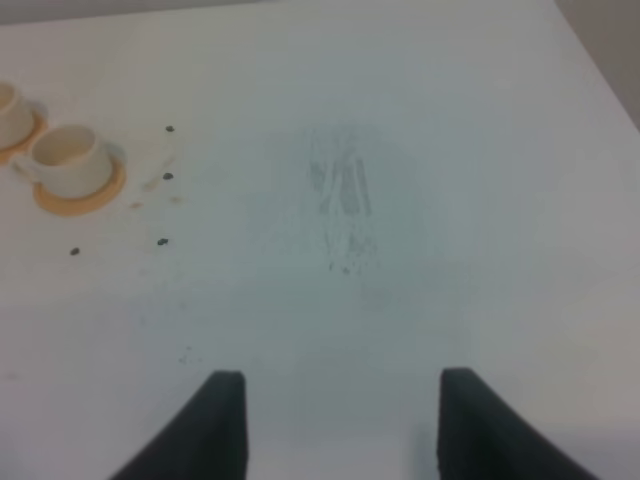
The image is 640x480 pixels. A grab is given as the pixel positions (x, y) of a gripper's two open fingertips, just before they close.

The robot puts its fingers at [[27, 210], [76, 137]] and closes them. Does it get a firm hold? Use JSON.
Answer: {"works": true}

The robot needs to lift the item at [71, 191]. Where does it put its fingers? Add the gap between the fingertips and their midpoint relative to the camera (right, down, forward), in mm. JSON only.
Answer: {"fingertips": [[56, 205], [118, 153]], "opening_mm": 69, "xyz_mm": [-190, -51, 498]}

